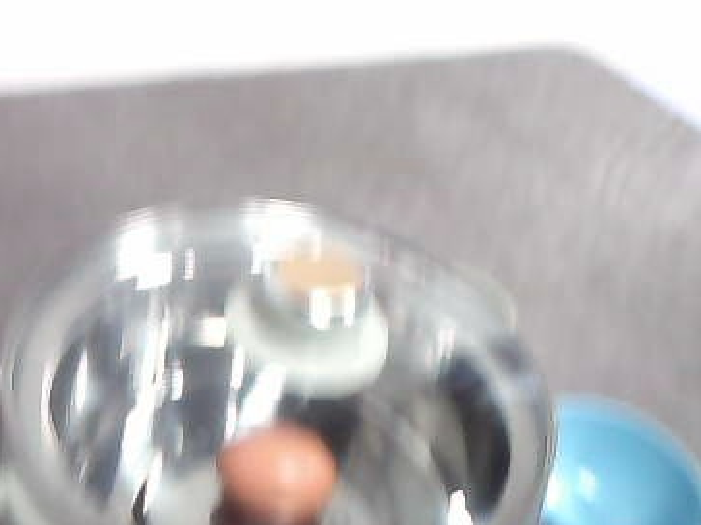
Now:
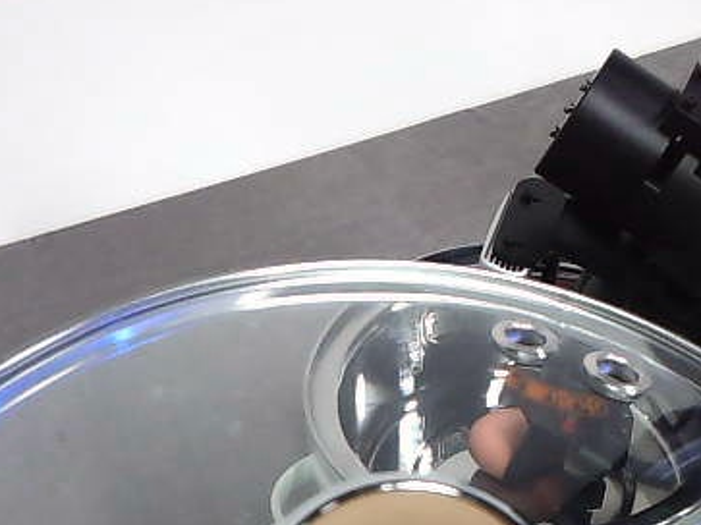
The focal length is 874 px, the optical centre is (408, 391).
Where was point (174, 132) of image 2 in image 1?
out of view
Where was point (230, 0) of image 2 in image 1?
out of view
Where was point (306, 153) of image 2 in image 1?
[10, 84]
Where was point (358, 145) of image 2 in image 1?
[78, 89]
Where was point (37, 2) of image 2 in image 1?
out of view
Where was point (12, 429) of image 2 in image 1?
out of view
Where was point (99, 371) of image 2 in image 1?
out of view
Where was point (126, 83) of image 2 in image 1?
out of view
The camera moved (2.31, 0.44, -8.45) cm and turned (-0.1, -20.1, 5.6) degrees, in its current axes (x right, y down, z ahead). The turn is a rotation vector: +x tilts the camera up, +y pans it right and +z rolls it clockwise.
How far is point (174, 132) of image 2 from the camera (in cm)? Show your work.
In image 1: out of view, so can't triangulate
Depth ≈ 84.0 cm
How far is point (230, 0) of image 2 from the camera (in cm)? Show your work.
In image 1: out of view, so can't triangulate
Depth ≈ 79.3 cm
